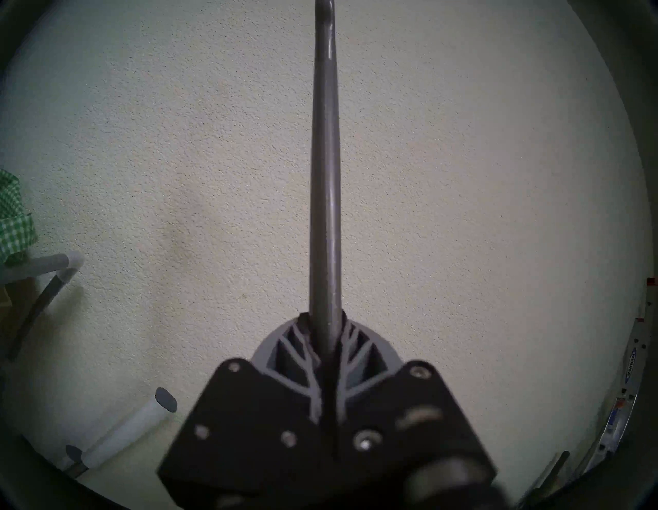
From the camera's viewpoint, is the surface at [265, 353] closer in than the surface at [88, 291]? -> yep
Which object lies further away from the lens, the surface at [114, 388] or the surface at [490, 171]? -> the surface at [490, 171]
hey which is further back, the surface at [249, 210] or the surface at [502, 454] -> the surface at [502, 454]
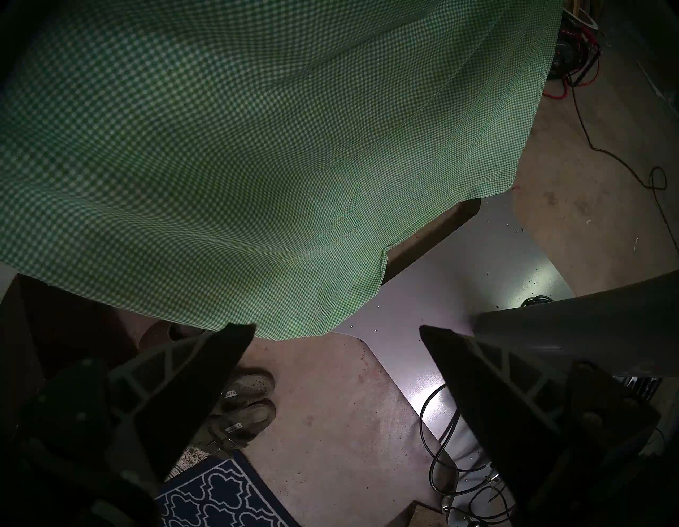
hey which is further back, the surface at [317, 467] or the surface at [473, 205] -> the surface at [473, 205]
